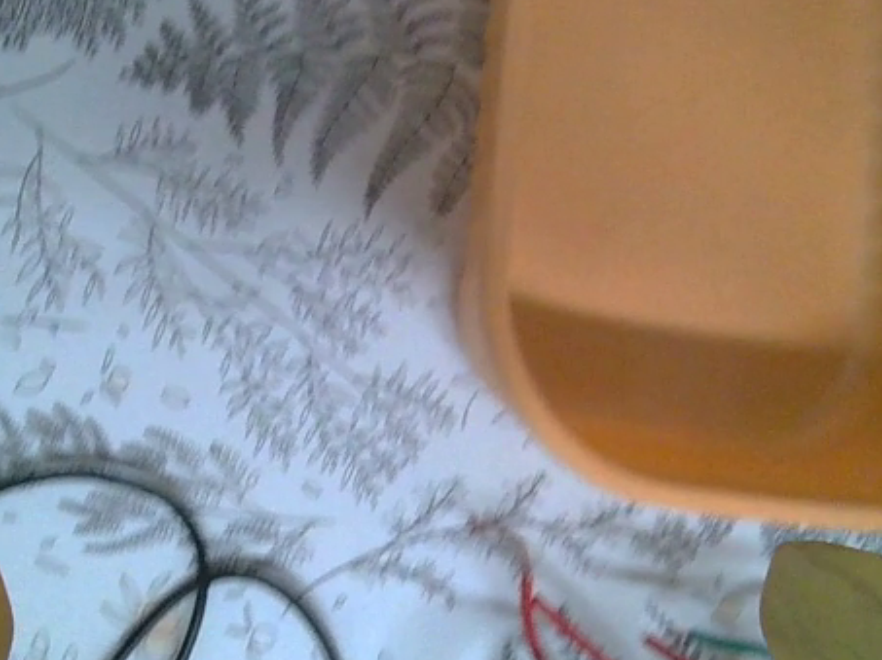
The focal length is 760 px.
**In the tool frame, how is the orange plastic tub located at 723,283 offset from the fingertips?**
Right by 4.4 in, down by 1.0 in, forward by 6.0 in.

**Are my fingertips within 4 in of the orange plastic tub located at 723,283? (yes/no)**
No.

